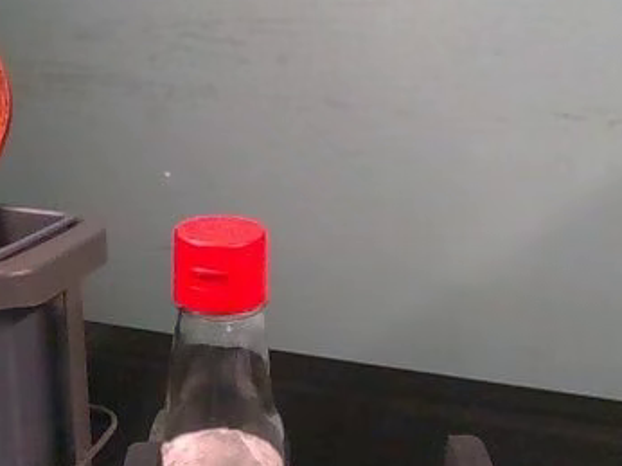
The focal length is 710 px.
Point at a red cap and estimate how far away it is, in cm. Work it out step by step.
Pixel: (218, 249)
Edges: (220, 216), (220, 313)
Size in the image = 313 - 216 = 97 px
Physical size ≈ 3.0 cm
Distance from the camera = focal length * physical size / size in the image = 710 * 3.0 / 97 = 22.0 cm
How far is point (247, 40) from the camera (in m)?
0.752
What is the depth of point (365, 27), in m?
0.717
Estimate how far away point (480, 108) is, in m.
0.709
